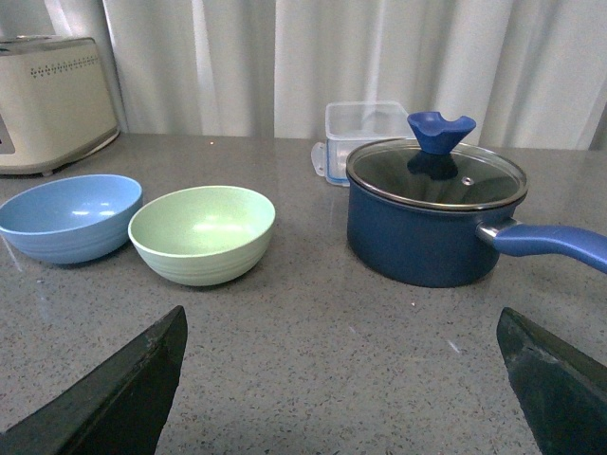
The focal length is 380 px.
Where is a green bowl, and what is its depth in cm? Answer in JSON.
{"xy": [201, 236], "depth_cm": 40.7}
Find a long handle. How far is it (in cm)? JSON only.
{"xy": [513, 239], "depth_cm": 28.1}
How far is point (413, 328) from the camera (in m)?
0.306
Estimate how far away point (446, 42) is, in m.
0.638
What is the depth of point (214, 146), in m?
0.701
